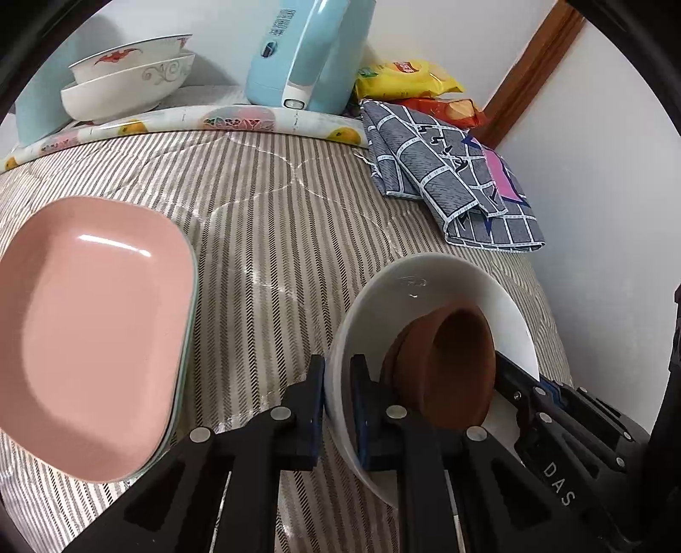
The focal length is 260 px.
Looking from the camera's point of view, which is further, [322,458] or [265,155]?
[265,155]

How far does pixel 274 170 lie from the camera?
217 mm

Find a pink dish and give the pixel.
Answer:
(93, 335)

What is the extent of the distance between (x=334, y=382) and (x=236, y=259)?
112 mm

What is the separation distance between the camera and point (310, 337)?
0.155 m

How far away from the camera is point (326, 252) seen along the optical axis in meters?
0.189

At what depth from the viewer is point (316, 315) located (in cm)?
16.3

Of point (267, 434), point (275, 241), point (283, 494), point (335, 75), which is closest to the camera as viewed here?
point (267, 434)

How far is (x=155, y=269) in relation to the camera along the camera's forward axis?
0.395ft

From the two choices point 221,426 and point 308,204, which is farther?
point 308,204

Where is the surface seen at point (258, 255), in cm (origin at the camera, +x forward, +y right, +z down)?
(16.8, -5.2, -2.7)

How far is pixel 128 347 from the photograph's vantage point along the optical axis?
0.107 m

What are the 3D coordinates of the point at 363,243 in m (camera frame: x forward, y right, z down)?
(0.207, 0.022, -0.042)

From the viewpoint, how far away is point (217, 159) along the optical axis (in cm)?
20.3

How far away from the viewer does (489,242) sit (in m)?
0.279

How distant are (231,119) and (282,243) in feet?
0.546

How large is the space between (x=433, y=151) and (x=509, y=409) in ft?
0.734

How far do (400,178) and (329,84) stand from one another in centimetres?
15.3
